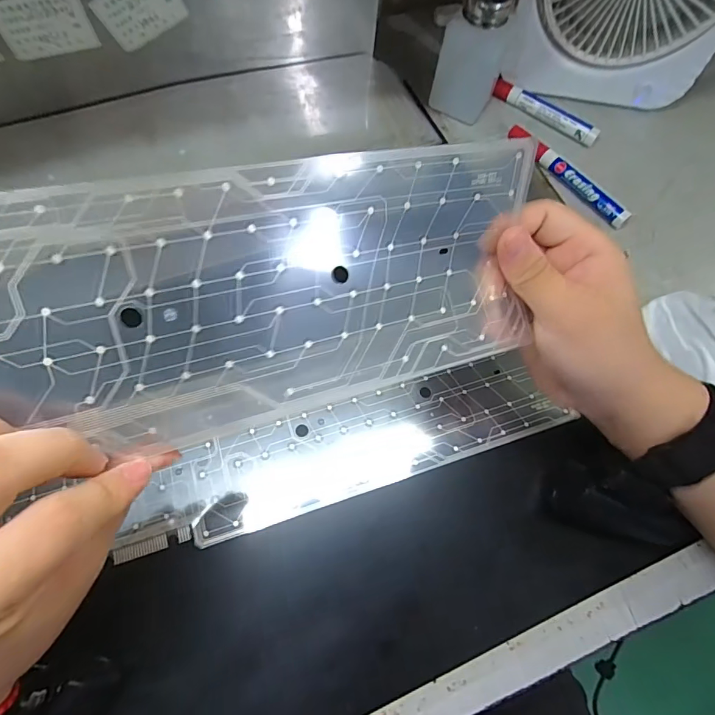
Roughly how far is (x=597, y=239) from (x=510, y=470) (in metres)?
0.156

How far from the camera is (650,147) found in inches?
17.29

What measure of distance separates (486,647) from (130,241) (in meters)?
0.287

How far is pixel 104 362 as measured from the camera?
17.6 centimetres

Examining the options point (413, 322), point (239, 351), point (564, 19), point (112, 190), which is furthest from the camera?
point (564, 19)

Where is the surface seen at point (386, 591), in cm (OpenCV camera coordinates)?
(1.8, 14.4, 26.5)

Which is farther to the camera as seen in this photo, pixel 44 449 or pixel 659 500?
pixel 659 500

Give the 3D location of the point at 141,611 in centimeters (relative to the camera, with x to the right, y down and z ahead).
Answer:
(-12.5, 14.7, 25.1)

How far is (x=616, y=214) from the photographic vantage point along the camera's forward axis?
385 millimetres

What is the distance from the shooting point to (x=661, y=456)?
0.797 ft

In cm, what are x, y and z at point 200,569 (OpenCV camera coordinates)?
(-9.5, 12.8, 26.2)

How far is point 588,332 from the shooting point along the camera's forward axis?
8.94 inches

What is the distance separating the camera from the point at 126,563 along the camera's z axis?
26.0cm

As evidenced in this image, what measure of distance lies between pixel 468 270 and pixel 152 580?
0.844 ft

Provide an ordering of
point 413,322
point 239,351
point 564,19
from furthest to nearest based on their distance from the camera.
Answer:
point 564,19, point 413,322, point 239,351

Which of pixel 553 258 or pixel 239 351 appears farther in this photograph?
pixel 553 258

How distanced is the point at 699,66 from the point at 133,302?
0.542 meters

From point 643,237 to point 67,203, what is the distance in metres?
0.437

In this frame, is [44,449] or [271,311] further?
[271,311]

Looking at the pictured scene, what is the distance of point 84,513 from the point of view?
147 millimetres

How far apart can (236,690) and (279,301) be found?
0.215 metres

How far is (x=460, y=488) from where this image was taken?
0.294m

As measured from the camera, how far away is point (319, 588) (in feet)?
0.868
